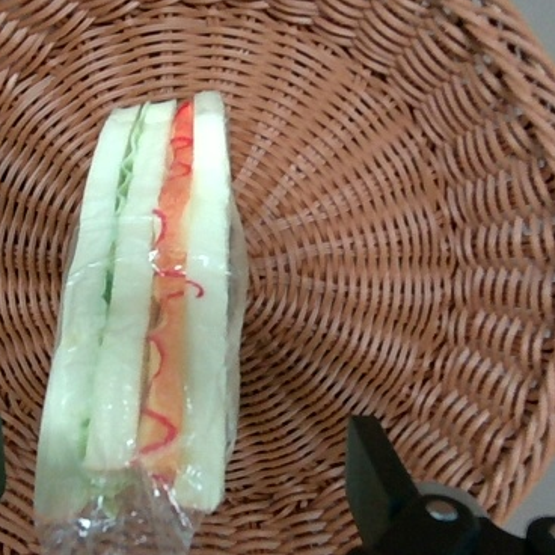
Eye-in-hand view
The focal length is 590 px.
Which way must the camera pan, left or right, for the sandwich seen at 139,352 to leave the frame without ever passing the middle? right
Suppose someone pokes the sandwich seen at 139,352 so it slides left in the picture; does it go away from the centre or toward the centre of the frame? away from the centre
